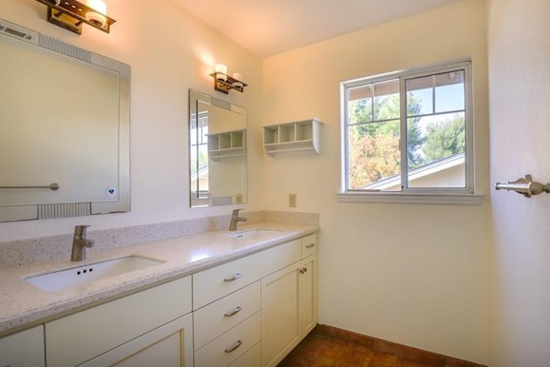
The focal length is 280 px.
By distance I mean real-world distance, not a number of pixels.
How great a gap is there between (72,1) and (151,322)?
144 centimetres

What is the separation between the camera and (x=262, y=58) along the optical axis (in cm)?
264

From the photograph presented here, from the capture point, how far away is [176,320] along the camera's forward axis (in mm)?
1156

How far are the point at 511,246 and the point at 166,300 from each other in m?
1.40

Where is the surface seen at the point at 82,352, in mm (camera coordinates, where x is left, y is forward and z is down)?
(602, 879, 528)

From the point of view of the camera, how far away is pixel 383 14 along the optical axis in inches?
77.2

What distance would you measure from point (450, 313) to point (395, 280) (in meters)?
0.38

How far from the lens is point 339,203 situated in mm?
2219

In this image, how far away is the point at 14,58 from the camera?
3.86ft

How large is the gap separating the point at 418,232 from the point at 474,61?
1.18 m

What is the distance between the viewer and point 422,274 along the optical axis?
74.9 inches

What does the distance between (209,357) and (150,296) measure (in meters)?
0.48

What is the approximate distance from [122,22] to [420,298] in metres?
2.56

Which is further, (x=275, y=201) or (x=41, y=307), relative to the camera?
(x=275, y=201)

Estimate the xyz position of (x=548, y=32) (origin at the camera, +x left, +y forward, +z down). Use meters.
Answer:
(-0.66, 0.64, -0.36)

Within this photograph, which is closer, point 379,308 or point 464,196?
point 464,196

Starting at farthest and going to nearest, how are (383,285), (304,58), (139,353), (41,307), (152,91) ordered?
(304,58) → (383,285) → (152,91) → (139,353) → (41,307)

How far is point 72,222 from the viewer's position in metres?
1.34

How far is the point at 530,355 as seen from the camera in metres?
0.80

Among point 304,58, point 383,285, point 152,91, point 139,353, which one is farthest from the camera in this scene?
point 304,58

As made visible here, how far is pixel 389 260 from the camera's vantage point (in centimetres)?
201

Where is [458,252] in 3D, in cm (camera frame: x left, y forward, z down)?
(-122, 179, 46)

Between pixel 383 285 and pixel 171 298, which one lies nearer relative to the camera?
pixel 171 298
